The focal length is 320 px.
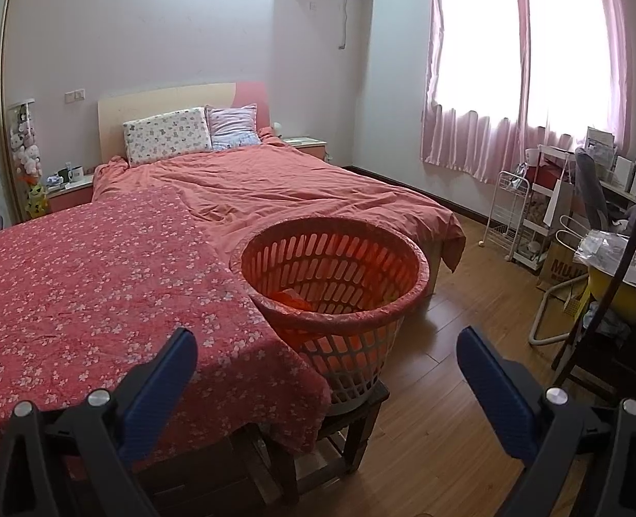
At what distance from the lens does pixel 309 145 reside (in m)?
2.728

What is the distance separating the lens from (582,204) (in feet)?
4.331

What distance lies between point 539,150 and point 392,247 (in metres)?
1.713

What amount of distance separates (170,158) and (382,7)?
2617 mm

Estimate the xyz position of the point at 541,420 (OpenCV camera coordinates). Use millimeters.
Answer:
(58, 44, 60)

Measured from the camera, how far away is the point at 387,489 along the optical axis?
2.449 ft

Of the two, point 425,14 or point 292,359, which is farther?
point 425,14

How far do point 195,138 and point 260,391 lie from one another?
235.4 cm

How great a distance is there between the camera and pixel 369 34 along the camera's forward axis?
277.0 cm

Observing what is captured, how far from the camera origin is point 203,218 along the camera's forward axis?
3.835 feet

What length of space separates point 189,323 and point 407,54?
3147mm

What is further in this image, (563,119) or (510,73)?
(510,73)

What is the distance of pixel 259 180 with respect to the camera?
166.9 cm

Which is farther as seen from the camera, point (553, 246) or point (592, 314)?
point (553, 246)

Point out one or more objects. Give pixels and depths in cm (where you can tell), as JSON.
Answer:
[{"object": "small dark wooden stool", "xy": [351, 423]}, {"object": "orange slotted laundry basket", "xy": [335, 289], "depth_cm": 61.8}]

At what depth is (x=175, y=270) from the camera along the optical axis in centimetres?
37.8

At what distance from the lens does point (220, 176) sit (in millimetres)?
1746

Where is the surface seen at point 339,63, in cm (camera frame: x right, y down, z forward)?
(21.7, -207.6, 292.1)
